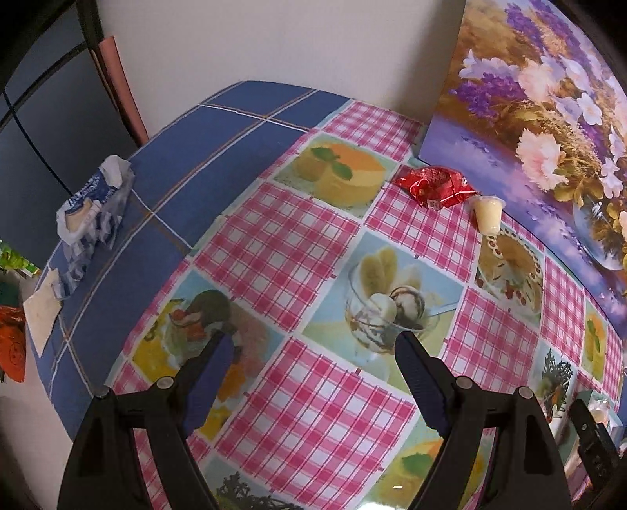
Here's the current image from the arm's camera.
Input: Measured from the camera, is pixel column 320, row 192 farther than pixel column 218, row 429?
Output: Yes.
Input: distance from camera to pixel column 327, row 184?
Output: 25.8 centimetres.
Input: Distance of pixel column 419, row 331 from the lens?
Output: 18.8 centimetres.
